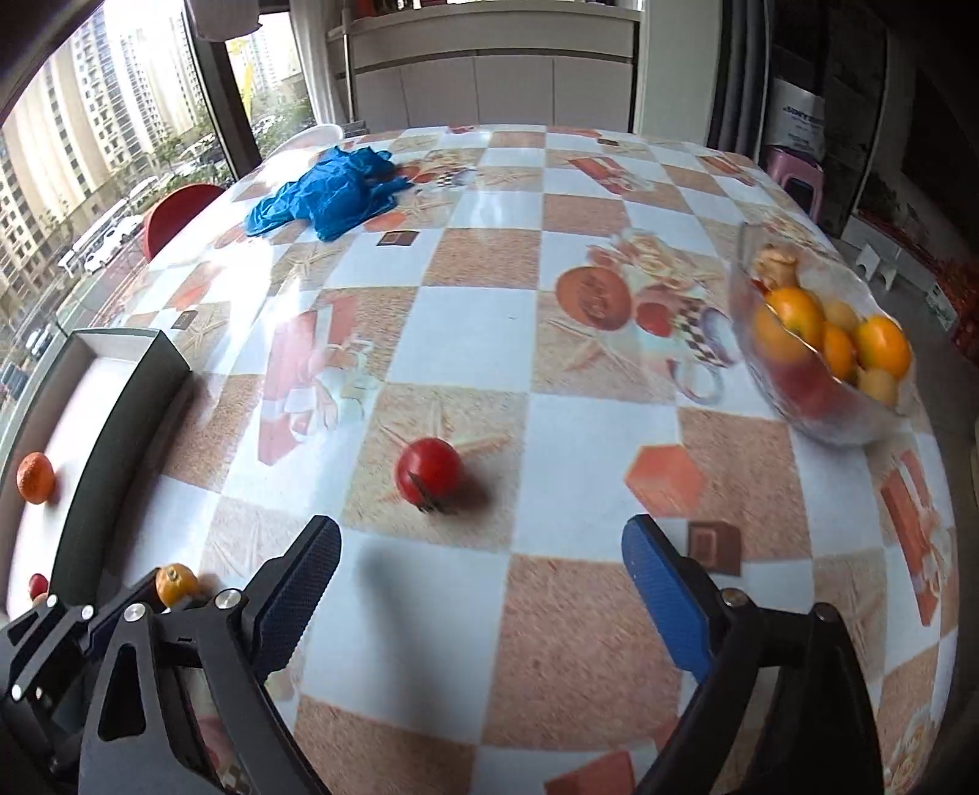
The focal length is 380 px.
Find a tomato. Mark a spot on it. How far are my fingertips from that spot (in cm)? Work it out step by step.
Where the fingertips would meet: at (483, 521), depth ≈ 12.9 cm
Tomato: at (428, 469), depth ≈ 11.6 cm
Ahead = object depth − fingertip depth = 11.6 − 12.9 = -1.3 cm
Right of the fingertips ≈ -1.7 cm
Down from the fingertips ≈ -2.0 cm
Distance = √(ahead² + right² + down²) = √((-1.3)² + (-1.7)² + (-2.0)²) = 2.9 cm
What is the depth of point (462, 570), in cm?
11.7
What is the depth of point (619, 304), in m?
0.179
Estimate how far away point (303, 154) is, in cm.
40.4
